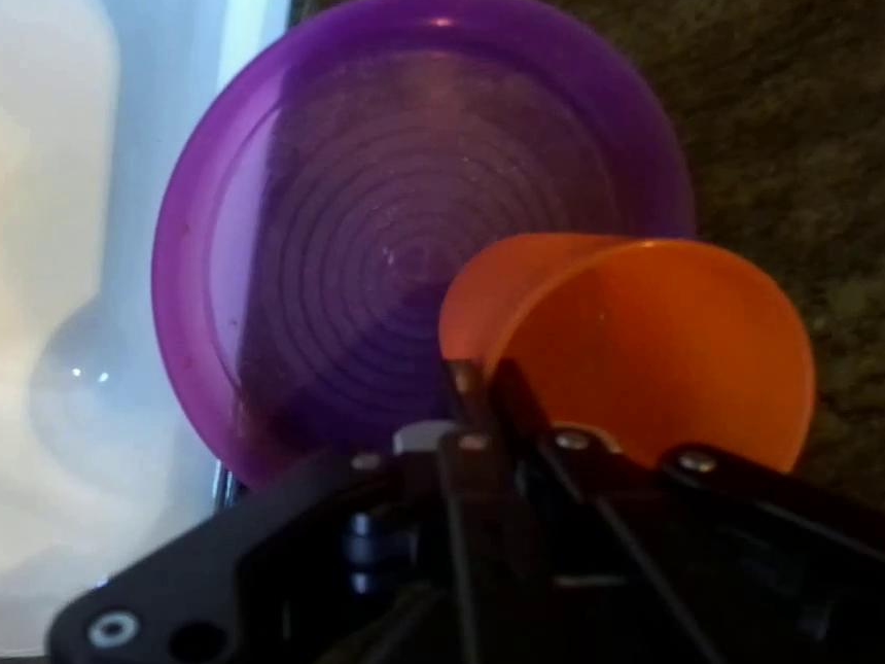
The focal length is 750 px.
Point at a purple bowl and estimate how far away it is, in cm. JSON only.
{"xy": [439, 124], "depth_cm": 25.8}
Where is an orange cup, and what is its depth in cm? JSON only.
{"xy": [645, 327], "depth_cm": 21.5}
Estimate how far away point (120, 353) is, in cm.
45.7
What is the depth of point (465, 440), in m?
0.128
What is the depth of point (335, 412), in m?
0.280
